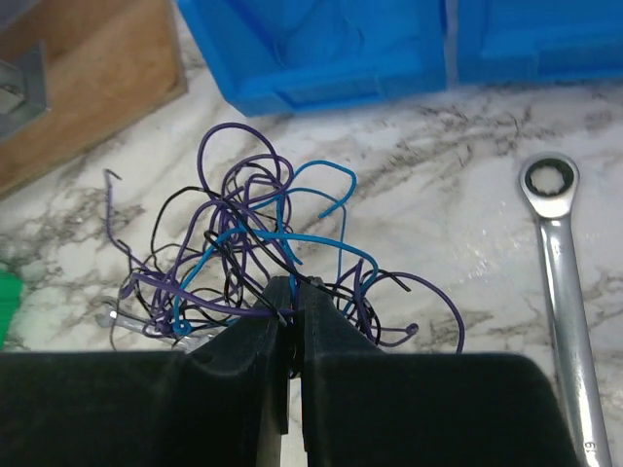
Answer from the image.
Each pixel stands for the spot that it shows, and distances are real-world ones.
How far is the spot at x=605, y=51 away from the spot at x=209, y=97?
Roughly 29.7 centimetres in a straight line.
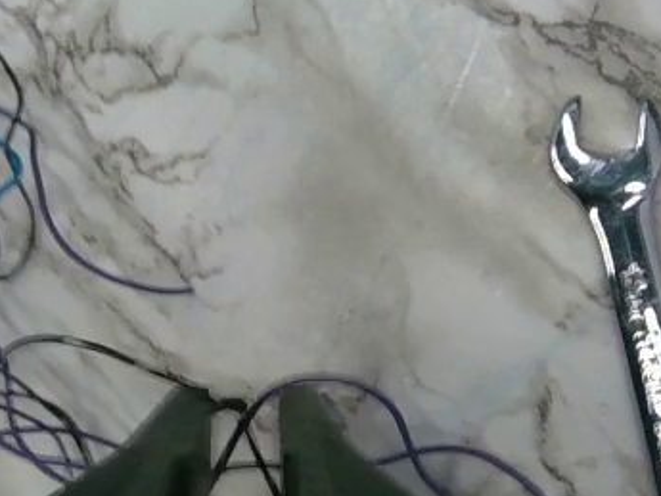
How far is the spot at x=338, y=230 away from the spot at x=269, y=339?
Roughly 3.4 centimetres in a straight line.
